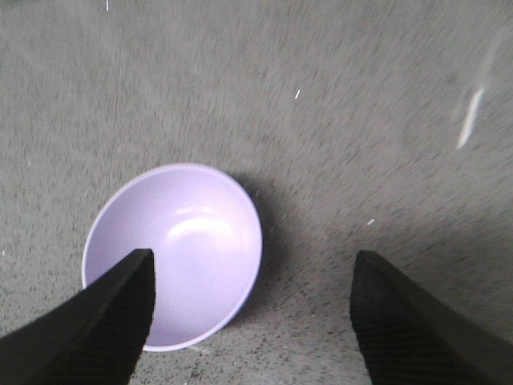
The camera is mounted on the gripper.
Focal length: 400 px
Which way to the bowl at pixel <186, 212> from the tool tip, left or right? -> Left
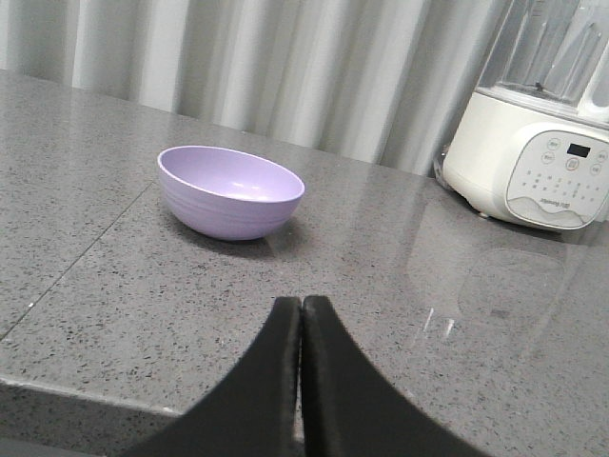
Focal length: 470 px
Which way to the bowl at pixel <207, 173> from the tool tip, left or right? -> Left
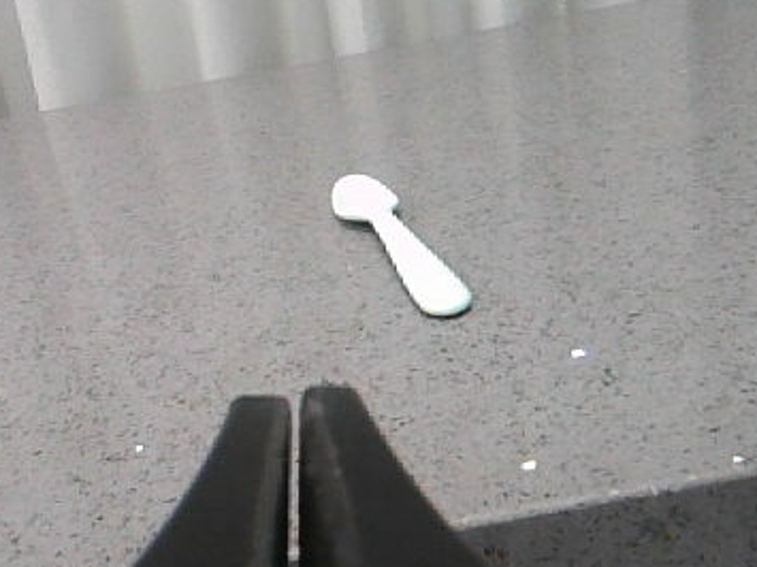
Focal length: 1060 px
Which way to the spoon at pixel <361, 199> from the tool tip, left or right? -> Right
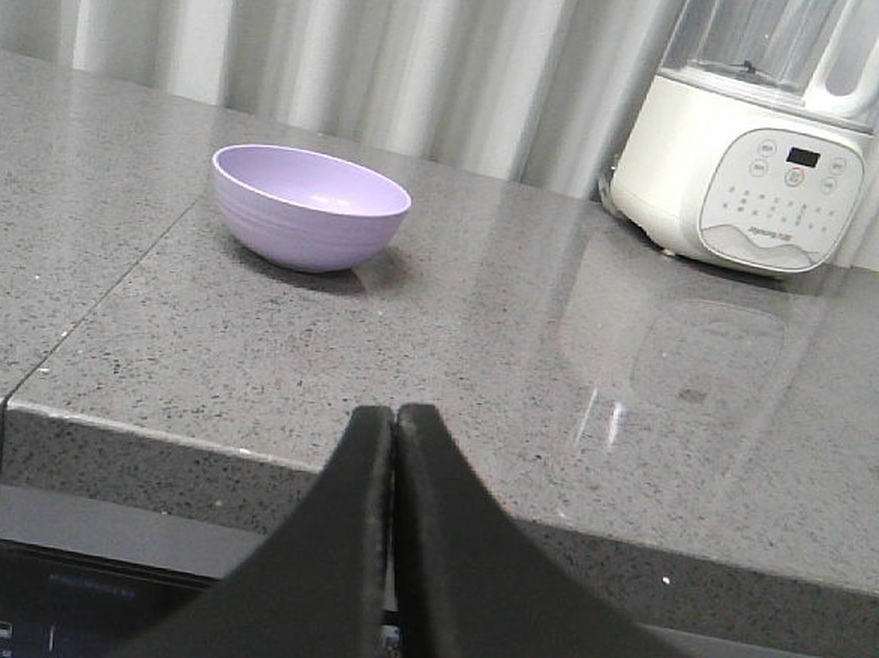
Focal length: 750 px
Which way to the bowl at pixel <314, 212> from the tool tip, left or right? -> Left
